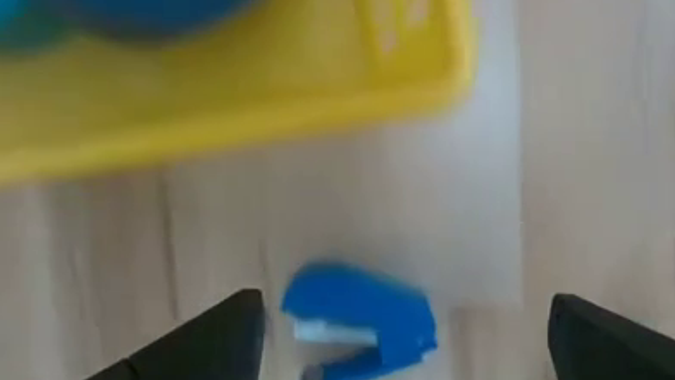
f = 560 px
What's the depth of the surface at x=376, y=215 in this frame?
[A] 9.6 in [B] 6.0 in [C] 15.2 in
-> [B] 6.0 in
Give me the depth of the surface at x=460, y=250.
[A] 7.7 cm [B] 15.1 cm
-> [B] 15.1 cm
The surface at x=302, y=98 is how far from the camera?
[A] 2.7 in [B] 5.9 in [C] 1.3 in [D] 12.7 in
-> [B] 5.9 in
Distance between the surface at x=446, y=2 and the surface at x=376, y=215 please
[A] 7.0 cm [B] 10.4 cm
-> [A] 7.0 cm
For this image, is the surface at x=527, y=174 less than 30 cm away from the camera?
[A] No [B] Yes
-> [B] Yes
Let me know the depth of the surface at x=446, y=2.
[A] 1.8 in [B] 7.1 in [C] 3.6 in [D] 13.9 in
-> [C] 3.6 in
